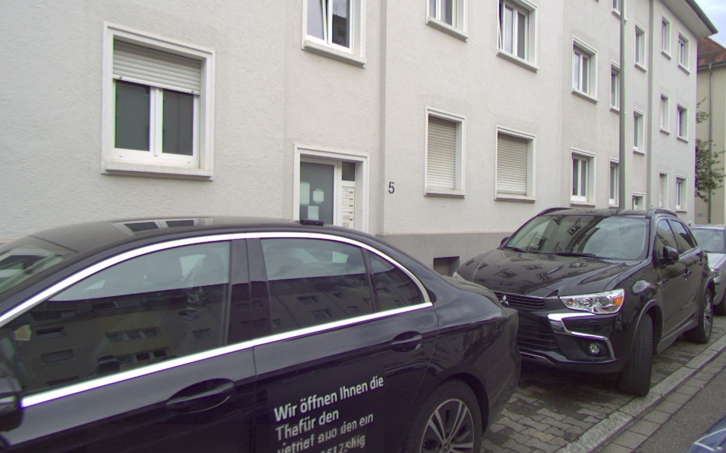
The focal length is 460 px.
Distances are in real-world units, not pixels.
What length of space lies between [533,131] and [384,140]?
520 centimetres

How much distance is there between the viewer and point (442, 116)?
30.1 ft

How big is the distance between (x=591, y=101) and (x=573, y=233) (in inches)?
385

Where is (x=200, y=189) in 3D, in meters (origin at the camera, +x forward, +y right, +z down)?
(5.69, -2.05, -0.45)

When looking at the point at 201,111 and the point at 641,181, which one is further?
the point at 641,181

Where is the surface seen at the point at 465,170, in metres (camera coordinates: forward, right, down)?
(9.56, 2.09, -1.11)

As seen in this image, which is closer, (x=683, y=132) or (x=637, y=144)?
(x=637, y=144)

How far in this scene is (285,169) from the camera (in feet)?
22.0

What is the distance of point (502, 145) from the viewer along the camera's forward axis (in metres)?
10.8

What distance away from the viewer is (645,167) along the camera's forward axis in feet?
59.3

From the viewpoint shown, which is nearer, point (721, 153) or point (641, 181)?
point (641, 181)

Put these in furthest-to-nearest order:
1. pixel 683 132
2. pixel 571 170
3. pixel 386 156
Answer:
pixel 683 132 > pixel 571 170 > pixel 386 156

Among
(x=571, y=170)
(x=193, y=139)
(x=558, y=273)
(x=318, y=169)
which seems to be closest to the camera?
(x=558, y=273)

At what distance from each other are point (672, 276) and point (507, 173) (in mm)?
6544

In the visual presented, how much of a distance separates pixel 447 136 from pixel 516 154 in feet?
8.81

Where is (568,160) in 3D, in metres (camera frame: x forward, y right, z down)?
(13.23, 5.73, -1.78)

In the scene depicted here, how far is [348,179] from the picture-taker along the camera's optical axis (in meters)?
8.07

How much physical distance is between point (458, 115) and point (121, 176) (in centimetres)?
651

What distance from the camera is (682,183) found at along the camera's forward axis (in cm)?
2203

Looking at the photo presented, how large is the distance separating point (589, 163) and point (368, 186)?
390 inches

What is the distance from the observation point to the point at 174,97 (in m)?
5.67

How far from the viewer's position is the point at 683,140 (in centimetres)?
2112

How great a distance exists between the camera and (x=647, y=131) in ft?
59.8
